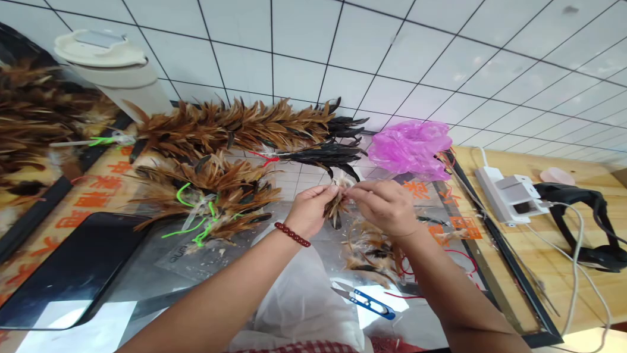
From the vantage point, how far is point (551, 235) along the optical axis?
42.7cm

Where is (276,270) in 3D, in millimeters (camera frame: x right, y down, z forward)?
(-47, 162, 238)

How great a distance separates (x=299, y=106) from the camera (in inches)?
17.62

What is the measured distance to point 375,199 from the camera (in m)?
0.235

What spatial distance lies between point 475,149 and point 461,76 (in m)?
0.354

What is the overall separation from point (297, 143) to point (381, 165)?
209 mm

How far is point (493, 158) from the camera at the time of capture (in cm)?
59.4

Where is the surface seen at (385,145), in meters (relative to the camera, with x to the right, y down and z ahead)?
(0.161, -0.091, 0.412)

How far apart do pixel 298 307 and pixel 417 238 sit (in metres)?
0.302

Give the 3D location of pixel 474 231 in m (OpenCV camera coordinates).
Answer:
(0.358, 0.161, 0.378)

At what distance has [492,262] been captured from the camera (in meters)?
0.336

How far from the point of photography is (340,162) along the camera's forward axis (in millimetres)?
399

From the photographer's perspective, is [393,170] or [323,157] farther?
[393,170]

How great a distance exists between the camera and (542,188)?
0.448m

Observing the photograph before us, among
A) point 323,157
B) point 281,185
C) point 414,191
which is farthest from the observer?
point 281,185

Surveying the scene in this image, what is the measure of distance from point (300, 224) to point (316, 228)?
3.3 cm

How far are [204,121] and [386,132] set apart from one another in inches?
15.23

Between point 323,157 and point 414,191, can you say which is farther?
point 414,191

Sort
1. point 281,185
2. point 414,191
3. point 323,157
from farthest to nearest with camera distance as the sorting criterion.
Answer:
point 281,185, point 414,191, point 323,157

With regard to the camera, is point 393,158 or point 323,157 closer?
point 323,157

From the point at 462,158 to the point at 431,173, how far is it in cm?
26.3

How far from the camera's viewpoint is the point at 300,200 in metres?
0.290

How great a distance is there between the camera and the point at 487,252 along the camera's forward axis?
0.349 metres
